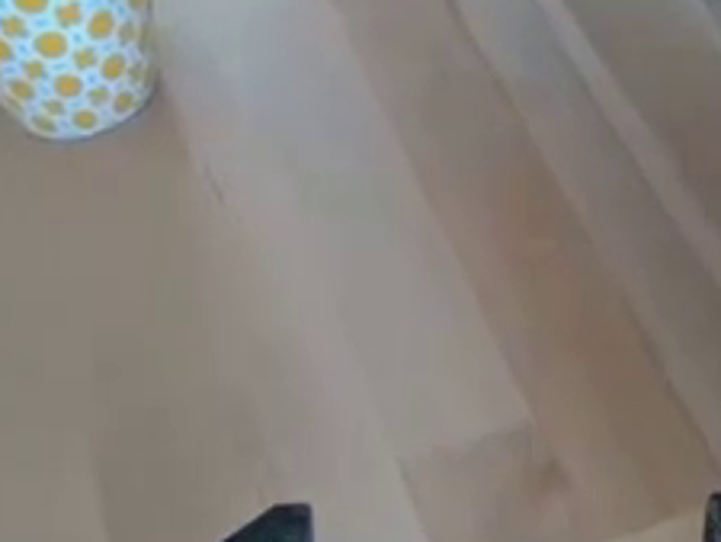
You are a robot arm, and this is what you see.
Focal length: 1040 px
> what is distance of pixel (x=209, y=174) to the camera
I need it in meters. Tell me briefly.
Approximately 0.416 m.
> How far is pixel (x=184, y=360) away from pixel (x=331, y=184) in meters? Tell me briefly.
I'd say 0.093 m.
> Can you tell me which is farther away, pixel (x=88, y=78) or pixel (x=459, y=357)? Tell me briefly.
Farther: pixel (x=88, y=78)
> What distance separates pixel (x=331, y=184) from the camera in meters? Tell me briefly.
Looks like 0.407 m.
> how far pixel (x=209, y=174) from pixel (x=459, y=357)
I need it in meters. Tell me briefly.
Around 0.130 m.
